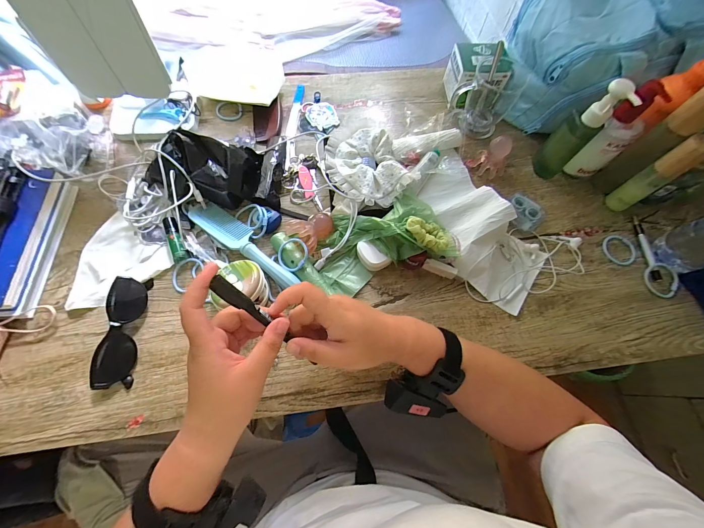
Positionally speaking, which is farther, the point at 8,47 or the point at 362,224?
the point at 8,47

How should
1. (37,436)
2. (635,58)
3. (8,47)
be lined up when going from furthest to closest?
(8,47) > (635,58) > (37,436)

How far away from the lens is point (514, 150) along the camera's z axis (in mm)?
540

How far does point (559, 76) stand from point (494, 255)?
0.906 ft

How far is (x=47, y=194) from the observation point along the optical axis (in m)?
0.43

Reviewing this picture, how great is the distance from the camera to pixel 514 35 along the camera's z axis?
48.0 cm

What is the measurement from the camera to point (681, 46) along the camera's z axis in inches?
16.13

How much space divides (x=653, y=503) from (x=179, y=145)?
2.077 feet

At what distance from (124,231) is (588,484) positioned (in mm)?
631

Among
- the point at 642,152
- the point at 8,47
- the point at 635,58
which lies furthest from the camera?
the point at 8,47

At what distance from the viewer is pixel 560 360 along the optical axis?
0.41 m

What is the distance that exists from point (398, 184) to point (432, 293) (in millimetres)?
168

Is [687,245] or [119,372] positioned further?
[687,245]

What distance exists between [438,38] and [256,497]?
1152 mm

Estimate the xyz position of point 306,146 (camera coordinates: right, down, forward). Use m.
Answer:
(-0.080, -0.207, 0.522)

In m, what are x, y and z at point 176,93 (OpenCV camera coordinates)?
(-0.308, -0.299, 0.521)

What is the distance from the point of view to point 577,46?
40.1 centimetres

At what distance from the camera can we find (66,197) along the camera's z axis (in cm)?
45.2

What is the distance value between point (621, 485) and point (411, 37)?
1130 mm

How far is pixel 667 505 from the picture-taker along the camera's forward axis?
0.23 metres

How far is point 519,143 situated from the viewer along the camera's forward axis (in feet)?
1.78

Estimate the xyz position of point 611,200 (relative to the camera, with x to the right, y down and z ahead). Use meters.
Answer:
(0.421, -0.103, 0.482)

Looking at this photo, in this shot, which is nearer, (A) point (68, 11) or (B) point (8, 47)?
(A) point (68, 11)
